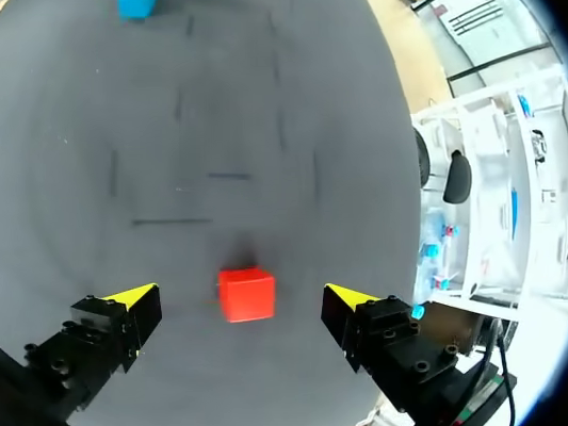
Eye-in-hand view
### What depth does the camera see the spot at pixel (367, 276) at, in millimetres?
approximately 219 millimetres

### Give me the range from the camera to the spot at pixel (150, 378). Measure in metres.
approximately 0.130 metres

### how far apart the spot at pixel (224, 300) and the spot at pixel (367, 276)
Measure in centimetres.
approximately 14.9 centimetres

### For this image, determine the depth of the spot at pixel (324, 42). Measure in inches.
approximately 8.0 inches

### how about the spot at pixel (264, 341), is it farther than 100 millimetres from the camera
yes

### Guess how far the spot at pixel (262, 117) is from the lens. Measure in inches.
approximately 6.7 inches

